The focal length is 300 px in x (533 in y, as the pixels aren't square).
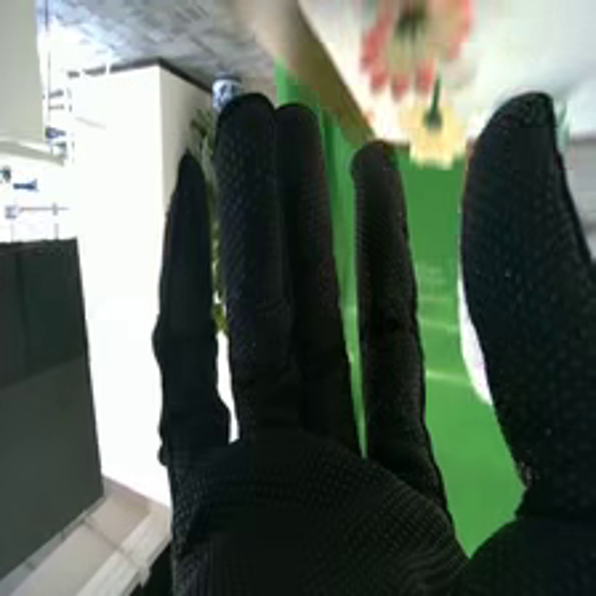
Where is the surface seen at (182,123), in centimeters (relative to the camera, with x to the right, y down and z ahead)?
(-103.9, -85.0, 262.2)

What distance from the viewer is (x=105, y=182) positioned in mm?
2642

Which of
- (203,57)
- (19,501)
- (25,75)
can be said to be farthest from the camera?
(203,57)

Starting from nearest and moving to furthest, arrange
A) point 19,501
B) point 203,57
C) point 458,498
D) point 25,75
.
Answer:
point 19,501 → point 458,498 → point 25,75 → point 203,57

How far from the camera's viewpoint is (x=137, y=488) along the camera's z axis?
289.6 cm

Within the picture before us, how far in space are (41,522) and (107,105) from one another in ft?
8.309

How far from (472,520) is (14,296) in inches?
53.91

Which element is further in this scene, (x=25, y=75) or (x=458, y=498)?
(x=25, y=75)

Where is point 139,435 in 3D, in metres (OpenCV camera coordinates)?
(-1.525, 0.739, 2.826)

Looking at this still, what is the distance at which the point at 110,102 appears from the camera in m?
2.544

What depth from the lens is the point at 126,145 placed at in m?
2.553

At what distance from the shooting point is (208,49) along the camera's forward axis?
2171 mm

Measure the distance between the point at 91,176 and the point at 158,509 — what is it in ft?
6.135

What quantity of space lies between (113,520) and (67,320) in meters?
2.849

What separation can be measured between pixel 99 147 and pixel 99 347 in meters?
1.038

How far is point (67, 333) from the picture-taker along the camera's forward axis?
65.7cm

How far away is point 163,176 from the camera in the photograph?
2526 millimetres

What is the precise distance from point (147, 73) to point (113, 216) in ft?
2.579

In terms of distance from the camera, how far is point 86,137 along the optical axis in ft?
8.660

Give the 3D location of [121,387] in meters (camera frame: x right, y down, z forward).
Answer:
(-1.699, 0.484, 2.821)

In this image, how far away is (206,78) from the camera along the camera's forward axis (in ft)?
8.397

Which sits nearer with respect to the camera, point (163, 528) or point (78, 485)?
point (78, 485)
